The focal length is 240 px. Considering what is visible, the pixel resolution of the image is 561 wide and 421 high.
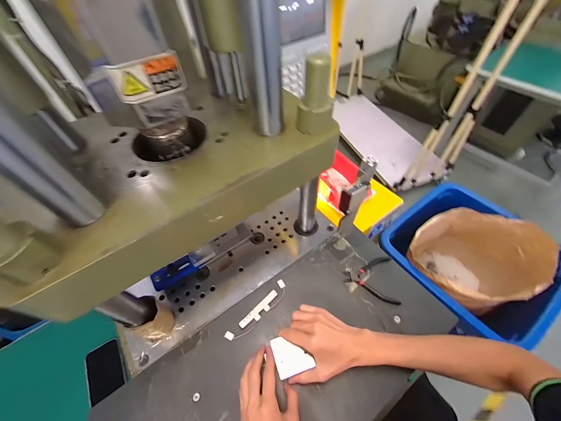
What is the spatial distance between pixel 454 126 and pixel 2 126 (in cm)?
195.3

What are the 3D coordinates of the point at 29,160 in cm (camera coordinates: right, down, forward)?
(-23.5, -4.7, 22.3)

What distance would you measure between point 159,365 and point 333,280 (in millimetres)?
380

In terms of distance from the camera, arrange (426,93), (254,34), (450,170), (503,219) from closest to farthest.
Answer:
(254,34) → (503,219) → (450,170) → (426,93)

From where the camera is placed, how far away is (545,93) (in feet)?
4.126

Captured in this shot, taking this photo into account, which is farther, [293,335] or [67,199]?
[293,335]

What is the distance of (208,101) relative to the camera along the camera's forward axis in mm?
445

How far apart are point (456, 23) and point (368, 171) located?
244.6cm

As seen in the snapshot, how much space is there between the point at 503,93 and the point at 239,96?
2192 mm

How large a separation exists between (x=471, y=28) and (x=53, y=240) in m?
2.678

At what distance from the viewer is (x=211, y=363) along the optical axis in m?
0.447

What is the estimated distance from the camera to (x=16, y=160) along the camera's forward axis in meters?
0.215

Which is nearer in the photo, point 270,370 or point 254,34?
point 254,34

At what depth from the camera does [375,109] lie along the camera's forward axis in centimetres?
236.8

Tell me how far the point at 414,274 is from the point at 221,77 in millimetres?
723

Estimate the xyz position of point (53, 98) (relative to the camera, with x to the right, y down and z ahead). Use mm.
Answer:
(-326, -161, 341)

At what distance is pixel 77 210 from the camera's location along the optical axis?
274 mm

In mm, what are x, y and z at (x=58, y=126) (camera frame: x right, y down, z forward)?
(-327, -124, 349)

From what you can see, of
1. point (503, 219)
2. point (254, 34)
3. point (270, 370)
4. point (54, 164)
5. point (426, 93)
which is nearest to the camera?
point (54, 164)

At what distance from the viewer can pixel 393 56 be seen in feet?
7.583

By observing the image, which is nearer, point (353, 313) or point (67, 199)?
point (67, 199)

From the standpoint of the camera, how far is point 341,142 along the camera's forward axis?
2.106 meters

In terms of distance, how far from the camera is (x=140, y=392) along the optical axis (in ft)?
1.372
